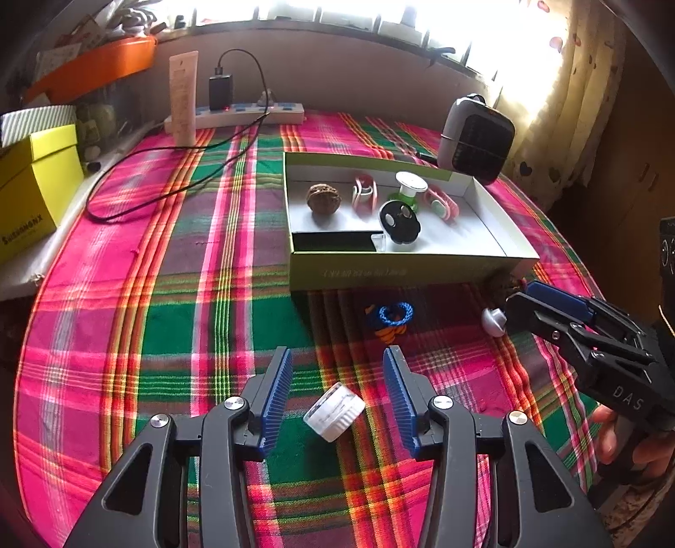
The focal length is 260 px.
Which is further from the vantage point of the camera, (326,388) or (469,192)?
(469,192)

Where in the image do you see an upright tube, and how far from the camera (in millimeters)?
[184,97], 231 millimeters

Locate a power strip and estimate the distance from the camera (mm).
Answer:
(249,114), 352 mm

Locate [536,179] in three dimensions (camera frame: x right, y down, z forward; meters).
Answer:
(0.674, -0.363, 0.631)

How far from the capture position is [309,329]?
6.30 inches

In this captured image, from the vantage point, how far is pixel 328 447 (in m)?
0.118

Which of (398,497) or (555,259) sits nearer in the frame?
(398,497)

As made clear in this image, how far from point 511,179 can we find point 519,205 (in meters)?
0.444

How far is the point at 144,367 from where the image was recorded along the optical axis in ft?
0.396

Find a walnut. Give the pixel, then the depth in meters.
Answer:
(323,198), 0.211 meters

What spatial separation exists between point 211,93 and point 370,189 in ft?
1.153

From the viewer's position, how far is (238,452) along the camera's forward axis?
6.2cm

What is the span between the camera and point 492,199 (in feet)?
0.858

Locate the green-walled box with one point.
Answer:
(401,270)

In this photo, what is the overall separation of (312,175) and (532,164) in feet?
2.604

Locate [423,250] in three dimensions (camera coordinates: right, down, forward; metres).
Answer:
(0.078, -0.033, 0.225)

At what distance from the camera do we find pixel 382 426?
12.9 cm

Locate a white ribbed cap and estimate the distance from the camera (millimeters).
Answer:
(333, 411), 107 millimeters

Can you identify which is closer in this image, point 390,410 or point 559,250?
point 390,410

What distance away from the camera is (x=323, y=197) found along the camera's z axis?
0.693 feet

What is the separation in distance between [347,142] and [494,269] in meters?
0.293

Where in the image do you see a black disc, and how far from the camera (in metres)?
[399,221], 0.212 metres

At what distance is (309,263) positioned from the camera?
153 mm
